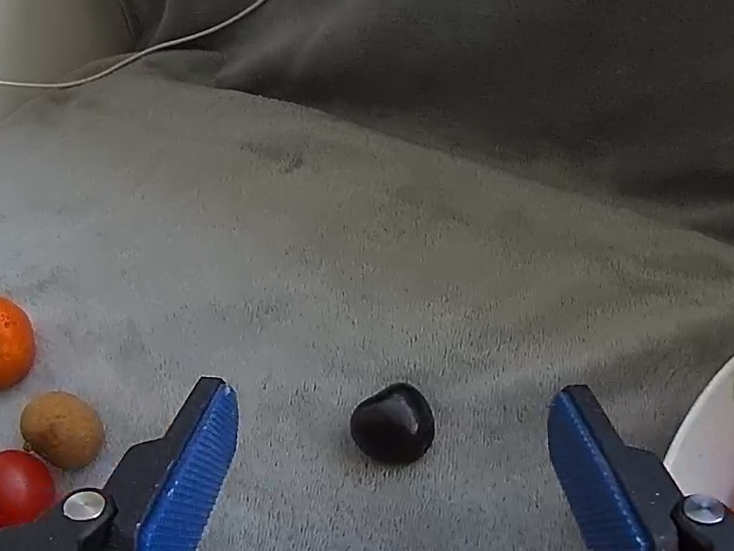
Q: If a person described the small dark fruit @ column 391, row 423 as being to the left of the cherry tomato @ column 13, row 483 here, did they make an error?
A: yes
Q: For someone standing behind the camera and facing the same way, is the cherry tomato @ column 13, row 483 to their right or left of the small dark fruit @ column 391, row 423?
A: left
